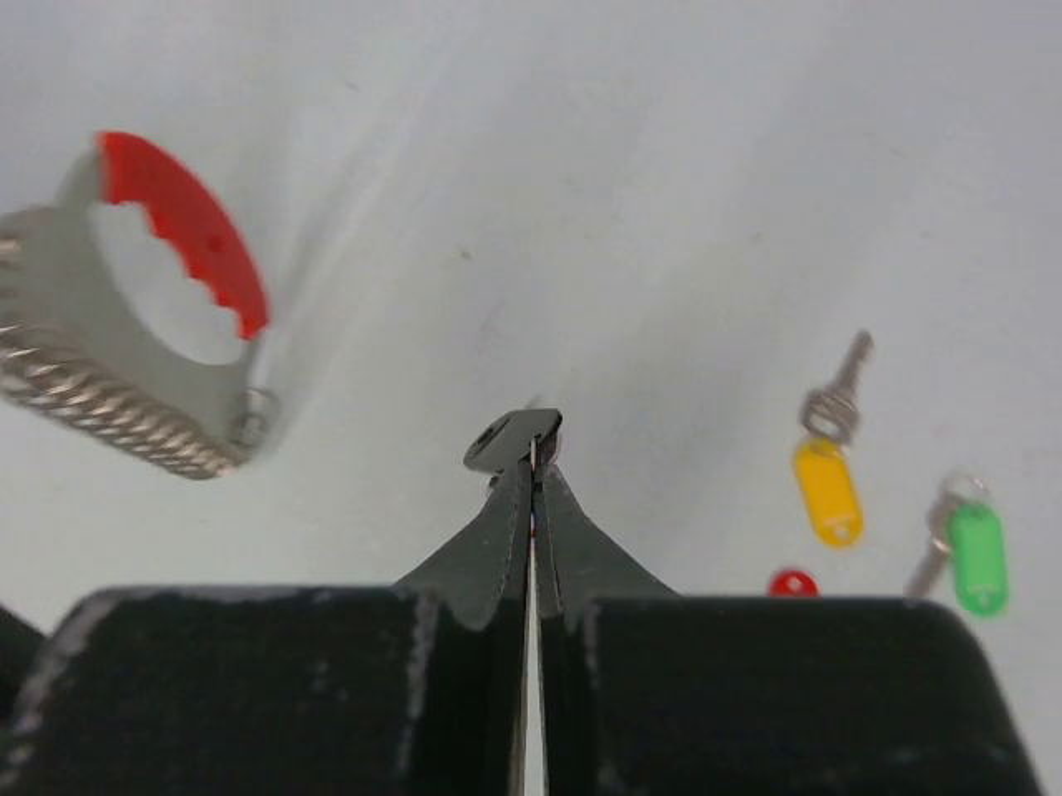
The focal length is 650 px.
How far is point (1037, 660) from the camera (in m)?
0.28
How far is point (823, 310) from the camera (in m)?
0.29
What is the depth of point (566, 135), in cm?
30.5
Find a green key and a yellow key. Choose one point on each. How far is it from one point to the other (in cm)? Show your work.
Green key: pixel (974, 529), depth ~ 28.1 cm
Yellow key: pixel (820, 465), depth ~ 28.6 cm
Gap across the image ~ 7.2 cm
Depth gap = 28.6 - 28.1 = 0.5 cm
Straight-line distance = sqrt(gap across the image**2 + depth gap**2) = sqrt(7.2**2 + 0.5**2) = 7.2 cm
